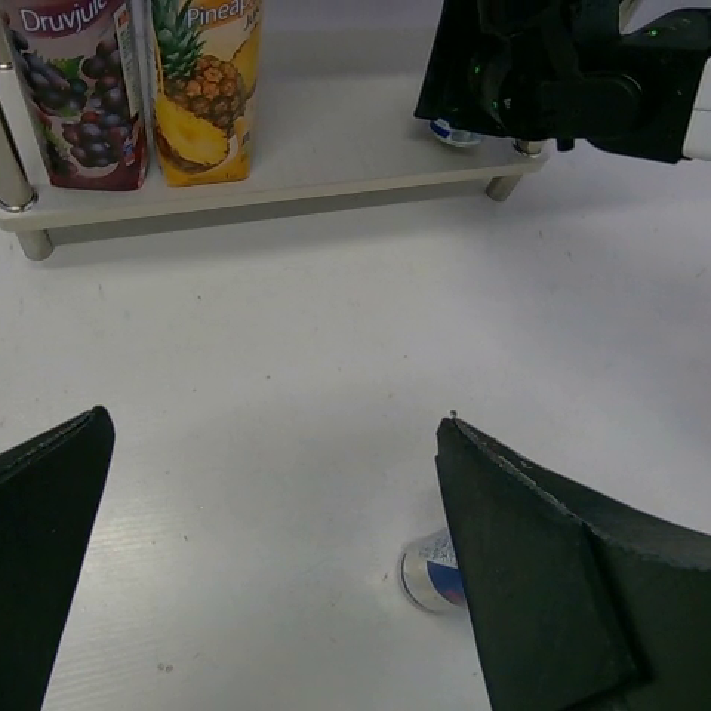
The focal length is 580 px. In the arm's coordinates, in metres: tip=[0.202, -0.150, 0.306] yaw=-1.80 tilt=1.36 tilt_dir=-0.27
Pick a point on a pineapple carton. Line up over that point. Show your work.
Pineapple carton: at (203, 40)
Going straight down, the gripper lands at: (212, 571)
Error right in the image ≈ -0.039 m
Error up in the image ≈ 0.281 m
Image right, in the arm's axes = (cos(yaw), sin(yaw)) = (cos(-1.80), sin(-1.80)) = (-0.227, -0.974)
Image up, in the arm's axes = (-sin(yaw), cos(yaw)) = (0.974, -0.227)
Move = error right × image right + error up × image up = -0.039 × (-0.227, -0.974) + 0.281 × (0.974, -0.227) = (0.283, -0.026) m
Goal = tip + move = (0.202, -0.150) + (0.283, -0.026) = (0.485, -0.176) m
Length of the move = √(0.283² + (-0.026)²) = 0.284 m
Lined up before moving (within 0.02 m)? 0.284 ≥ 0.02, so no
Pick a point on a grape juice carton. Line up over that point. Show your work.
Grape juice carton: at (71, 45)
Going straight down, the gripper lands at: (212, 571)
Error right in the image ≈ -0.113 m
Error up in the image ≈ 0.260 m
Image right, in the arm's axes = (cos(yaw), sin(yaw)) = (cos(-1.80), sin(-1.80)) = (-0.227, -0.974)
Image up, in the arm's axes = (-sin(yaw), cos(yaw)) = (0.974, -0.227)
Move = error right × image right + error up × image up = -0.113 × (-0.227, -0.974) + 0.260 × (0.974, -0.227) = (0.279, 0.051) m
Goal = tip + move = (0.202, -0.150) + (0.279, 0.051) = (0.481, -0.099) m
Length of the move = √(0.279² + 0.051²) = 0.284 m
Lined up before moving (within 0.02 m)? 0.284 ≥ 0.02, so no
